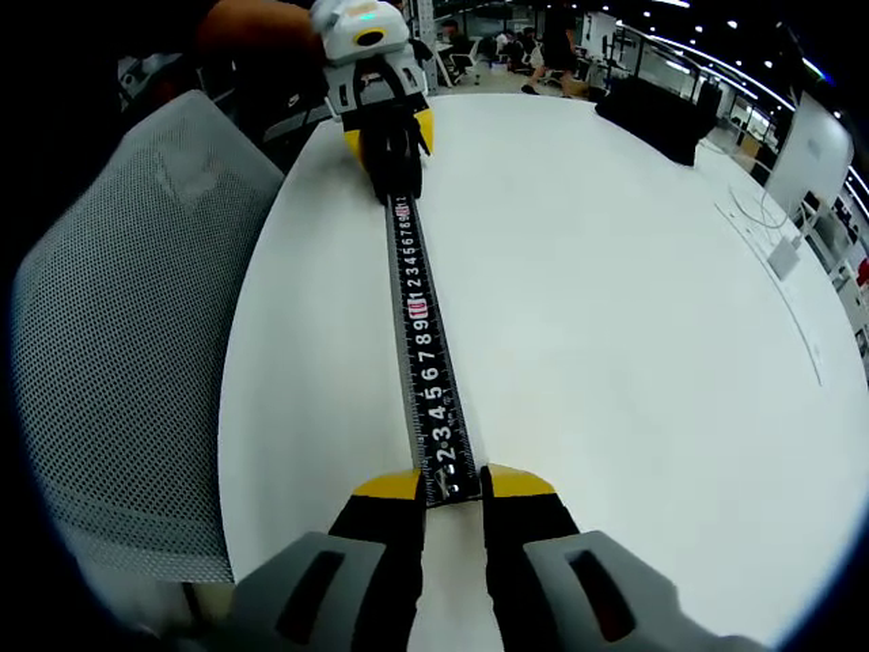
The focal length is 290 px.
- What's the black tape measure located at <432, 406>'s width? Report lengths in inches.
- 1.0 in
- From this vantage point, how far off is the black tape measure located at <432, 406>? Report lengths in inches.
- 5.2 in
